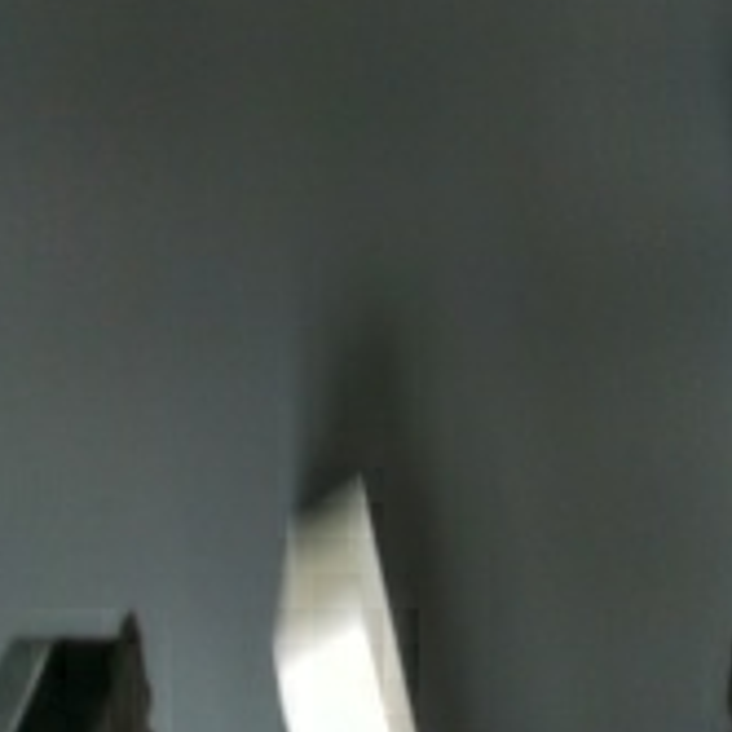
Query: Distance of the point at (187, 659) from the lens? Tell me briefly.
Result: Around 0.18 m.
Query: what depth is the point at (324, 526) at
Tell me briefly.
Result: Roughly 0.17 m.
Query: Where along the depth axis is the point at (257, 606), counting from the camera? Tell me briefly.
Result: 0.18 m, roughly.
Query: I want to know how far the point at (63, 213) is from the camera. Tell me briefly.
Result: Roughly 0.17 m.
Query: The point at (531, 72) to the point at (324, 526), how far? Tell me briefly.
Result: About 0.08 m.
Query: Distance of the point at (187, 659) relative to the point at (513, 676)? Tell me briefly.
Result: Best guess: 0.08 m.
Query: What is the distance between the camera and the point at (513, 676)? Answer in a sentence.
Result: It's roughly 0.18 m from the lens.
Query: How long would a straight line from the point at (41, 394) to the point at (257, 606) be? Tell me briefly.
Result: 0.06 m or so.
